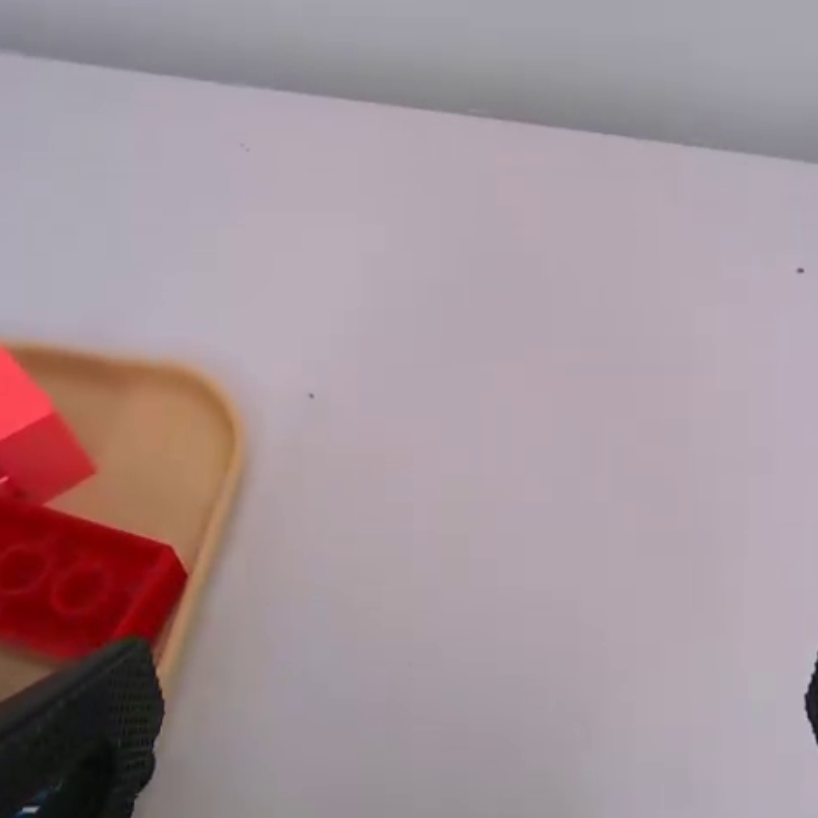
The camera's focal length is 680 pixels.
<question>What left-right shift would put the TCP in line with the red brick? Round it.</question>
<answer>left 11 cm</answer>
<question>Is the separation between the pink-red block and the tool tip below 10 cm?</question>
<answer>no</answer>
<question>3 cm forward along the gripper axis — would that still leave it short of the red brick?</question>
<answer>yes</answer>
